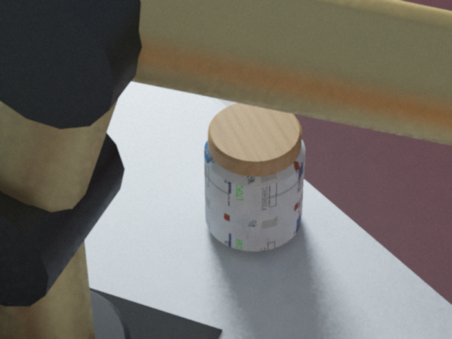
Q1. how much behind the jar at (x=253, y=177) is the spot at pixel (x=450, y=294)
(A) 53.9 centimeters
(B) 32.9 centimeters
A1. B

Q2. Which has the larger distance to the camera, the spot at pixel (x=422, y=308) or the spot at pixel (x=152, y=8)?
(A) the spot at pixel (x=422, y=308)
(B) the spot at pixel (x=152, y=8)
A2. A

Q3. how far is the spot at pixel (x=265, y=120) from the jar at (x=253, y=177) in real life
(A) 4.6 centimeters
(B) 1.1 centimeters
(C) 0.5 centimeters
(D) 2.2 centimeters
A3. A

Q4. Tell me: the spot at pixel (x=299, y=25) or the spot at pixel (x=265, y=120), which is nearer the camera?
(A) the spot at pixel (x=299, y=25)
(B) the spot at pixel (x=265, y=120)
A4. A

